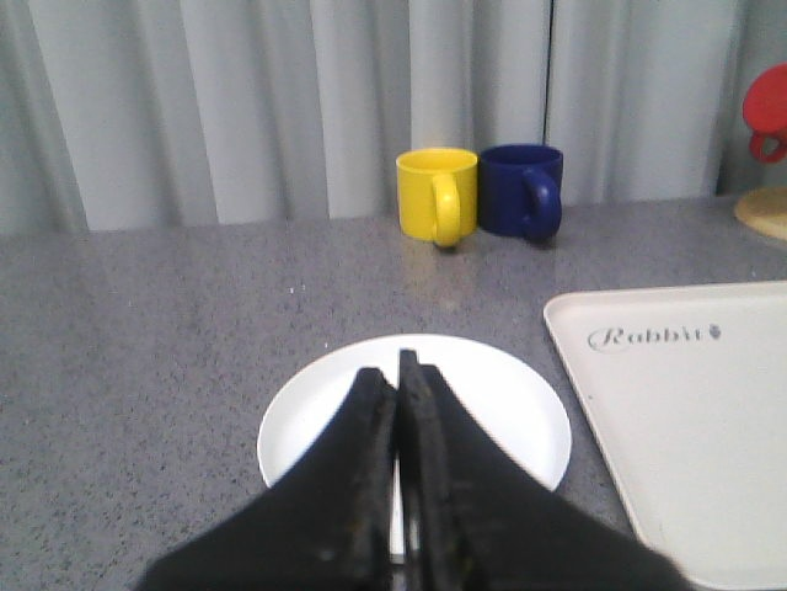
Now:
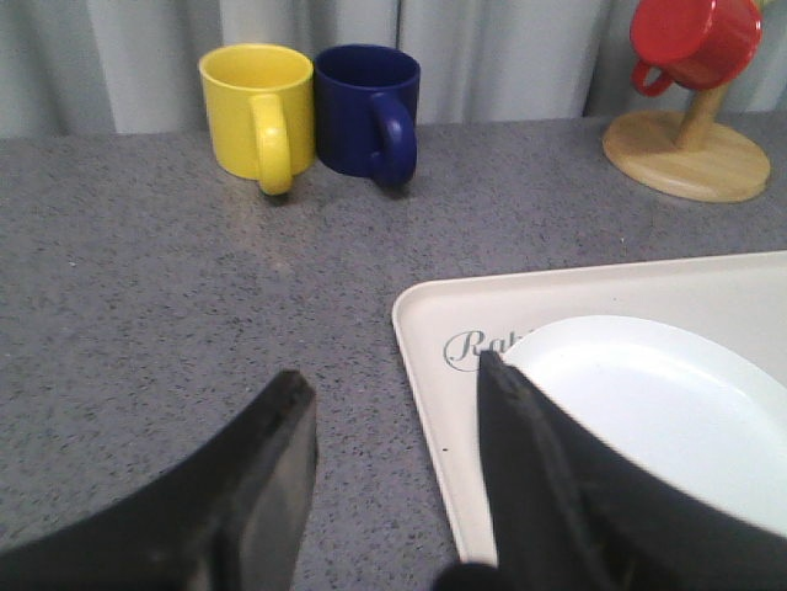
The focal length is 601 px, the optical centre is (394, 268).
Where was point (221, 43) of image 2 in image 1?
[410, 148]
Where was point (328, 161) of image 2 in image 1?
[488, 227]
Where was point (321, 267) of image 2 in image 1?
[484, 291]
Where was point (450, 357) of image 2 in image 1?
[594, 344]
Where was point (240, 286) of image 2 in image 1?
[423, 301]
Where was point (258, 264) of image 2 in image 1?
[435, 288]
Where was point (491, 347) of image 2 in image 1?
[629, 338]
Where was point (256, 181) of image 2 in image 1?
[432, 240]
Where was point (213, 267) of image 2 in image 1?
[402, 291]
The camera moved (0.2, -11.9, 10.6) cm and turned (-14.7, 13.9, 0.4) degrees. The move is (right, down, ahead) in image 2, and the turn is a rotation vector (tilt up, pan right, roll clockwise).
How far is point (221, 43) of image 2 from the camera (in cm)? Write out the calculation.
In image 1: (410, 148)
Lens distortion: small
Corrected for the turn = (410, 148) rotated by (14.7, -13.9, -0.4) degrees = (254, -31)
Parallax in y = -31 - 43 = -74 px
Pixels from centre = -31 - 268 = -299 px
Depth = (focal length * move down - pixels from centre * move ahead) / parallax = (601 * (-11.9) - (-299) * 10.6) / (-74) = (-7151.9 - (-3169.4)) / (-74) = -3982.5 / (-74) = 53.8 cm
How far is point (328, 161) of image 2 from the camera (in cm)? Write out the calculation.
In image 1: (488, 227)
Lens distortion: small
Corrected for the turn = (488, 227) rotated by (14.7, -13.9, -0.4) degrees = (341, 66)
Parallax in y = 66 - 161 = -95 px
Pixels from centre = 66 - 268 = -202 px
Depth = (focal length * move down - pixels from centre * move ahead) / parallax = (601 * (-11.9) - (-202) * 10.6) / (-95) = (-7151.9 - (-2141.2)) / (-95) = -5010.7 / (-95) = 52.7 cm
